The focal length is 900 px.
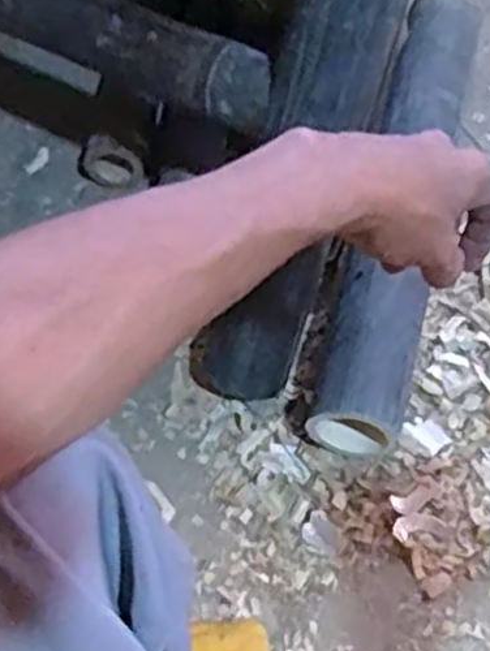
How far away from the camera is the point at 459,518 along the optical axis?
69.0cm

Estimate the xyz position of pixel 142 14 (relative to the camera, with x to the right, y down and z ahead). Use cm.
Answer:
(-7.4, -22.6, 66.3)

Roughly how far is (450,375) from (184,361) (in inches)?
9.08

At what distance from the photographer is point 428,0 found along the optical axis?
0.871 meters

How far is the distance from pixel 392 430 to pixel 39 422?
17.75 inches

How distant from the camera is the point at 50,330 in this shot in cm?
26.5

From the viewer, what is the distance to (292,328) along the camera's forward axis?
70.7 cm

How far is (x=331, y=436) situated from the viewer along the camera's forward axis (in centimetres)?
68.5

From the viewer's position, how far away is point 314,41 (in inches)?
22.98

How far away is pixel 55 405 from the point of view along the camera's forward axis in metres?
0.263

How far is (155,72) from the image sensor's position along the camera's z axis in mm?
678

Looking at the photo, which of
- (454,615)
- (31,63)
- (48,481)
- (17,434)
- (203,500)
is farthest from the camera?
(31,63)

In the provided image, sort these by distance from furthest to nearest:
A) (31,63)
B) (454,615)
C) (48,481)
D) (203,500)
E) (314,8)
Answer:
(31,63) > (203,500) > (454,615) > (314,8) > (48,481)

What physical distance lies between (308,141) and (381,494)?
41.2 cm

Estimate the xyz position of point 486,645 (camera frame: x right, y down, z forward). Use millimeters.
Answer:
(178, 235, 644)

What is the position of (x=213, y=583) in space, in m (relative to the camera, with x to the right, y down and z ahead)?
(-0.024, 0.201, 0.695)

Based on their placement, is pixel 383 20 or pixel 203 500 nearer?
pixel 383 20

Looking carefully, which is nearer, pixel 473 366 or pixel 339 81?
pixel 339 81

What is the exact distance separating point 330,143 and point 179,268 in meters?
0.107

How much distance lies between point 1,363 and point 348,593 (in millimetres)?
490

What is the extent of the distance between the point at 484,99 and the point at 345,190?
60.6 centimetres

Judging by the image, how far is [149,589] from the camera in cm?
32.9

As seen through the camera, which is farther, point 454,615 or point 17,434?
point 454,615
